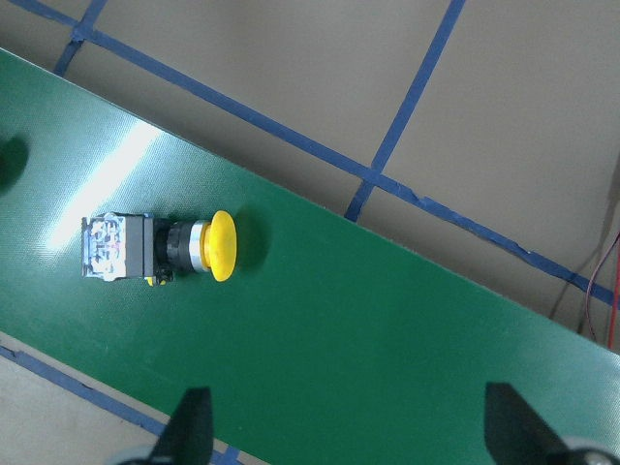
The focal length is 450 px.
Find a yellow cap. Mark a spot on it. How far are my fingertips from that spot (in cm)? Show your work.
Where the fingertips would meet: at (345, 394), depth ≈ 16.0 cm
Yellow cap: at (218, 237), depth ≈ 24.3 cm
Ahead = object depth − fingertip depth = 24.3 − 16.0 = 8.3 cm
Right of the fingertips ≈ -6.2 cm
Down from the fingertips ≈ -5.5 cm
Total distance = √(ahead² + right² + down²) = √(8.3² + (-6.2)² + (-5.5)²) = 11.7 cm
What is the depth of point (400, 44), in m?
0.337
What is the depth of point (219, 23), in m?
0.337
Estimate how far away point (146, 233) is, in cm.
24.6
